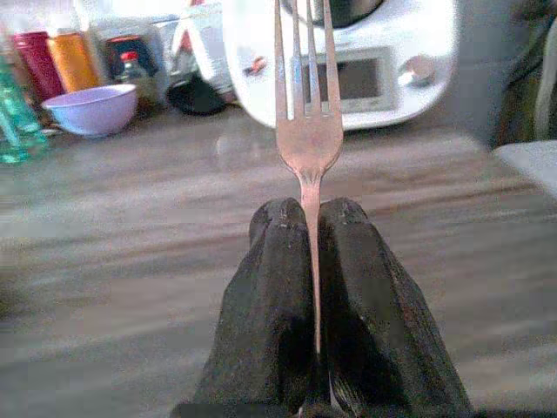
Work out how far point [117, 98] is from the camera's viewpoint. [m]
approximately 0.547 metres

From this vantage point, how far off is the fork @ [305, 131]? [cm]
approximately 12.0 centimetres

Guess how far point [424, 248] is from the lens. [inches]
approximately 9.3 inches

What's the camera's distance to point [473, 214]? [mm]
approximately 263 millimetres

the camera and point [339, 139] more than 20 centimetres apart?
nope

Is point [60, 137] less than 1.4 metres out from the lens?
yep

